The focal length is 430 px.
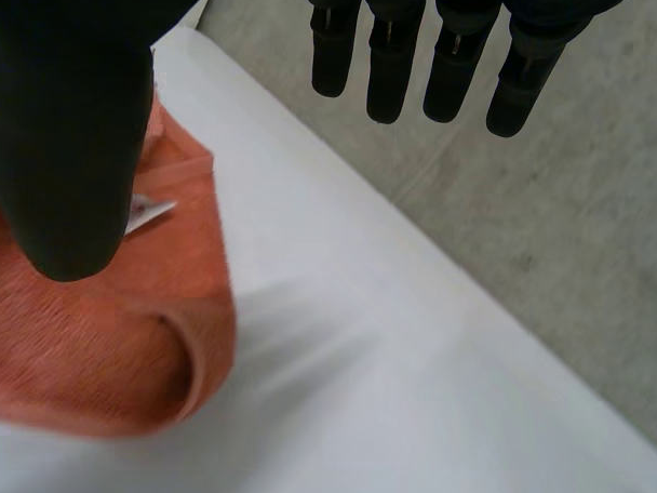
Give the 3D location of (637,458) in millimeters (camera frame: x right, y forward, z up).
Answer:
(361, 506, -249)

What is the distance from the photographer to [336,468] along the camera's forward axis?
0.796 feet

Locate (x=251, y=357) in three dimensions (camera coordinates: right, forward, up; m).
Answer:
(-0.049, 0.268, -0.070)

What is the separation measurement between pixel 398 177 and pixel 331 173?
12.7cm

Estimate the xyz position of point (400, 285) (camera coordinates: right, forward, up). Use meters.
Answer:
(0.080, 0.476, -0.044)

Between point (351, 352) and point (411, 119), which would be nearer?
point (351, 352)

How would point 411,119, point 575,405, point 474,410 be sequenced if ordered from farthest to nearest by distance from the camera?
point 411,119, point 575,405, point 474,410

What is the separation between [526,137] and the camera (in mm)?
603

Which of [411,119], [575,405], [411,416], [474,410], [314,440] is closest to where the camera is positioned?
[314,440]

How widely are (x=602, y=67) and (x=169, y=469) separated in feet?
2.12

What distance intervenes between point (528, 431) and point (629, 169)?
369 mm

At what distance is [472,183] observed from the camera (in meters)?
0.65

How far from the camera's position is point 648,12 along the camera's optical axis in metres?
0.52

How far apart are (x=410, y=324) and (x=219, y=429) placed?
243mm

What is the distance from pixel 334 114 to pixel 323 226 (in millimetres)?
348

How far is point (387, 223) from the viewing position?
619mm

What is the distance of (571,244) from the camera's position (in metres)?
0.59

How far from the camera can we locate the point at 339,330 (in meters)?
0.34

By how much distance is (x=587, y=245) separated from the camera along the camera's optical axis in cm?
58.3

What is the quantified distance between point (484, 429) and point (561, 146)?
0.41 m

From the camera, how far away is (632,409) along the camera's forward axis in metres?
0.58

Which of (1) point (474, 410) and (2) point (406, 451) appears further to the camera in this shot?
(1) point (474, 410)

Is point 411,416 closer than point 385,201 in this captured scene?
Yes
